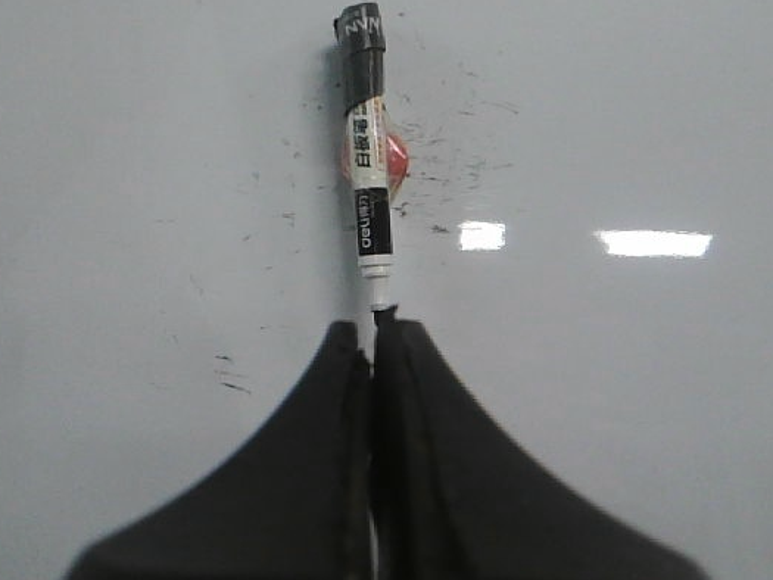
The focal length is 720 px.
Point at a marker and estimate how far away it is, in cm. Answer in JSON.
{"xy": [359, 36], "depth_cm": 29.7}
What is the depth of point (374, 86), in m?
0.298
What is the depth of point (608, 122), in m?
0.325
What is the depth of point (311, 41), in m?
0.331
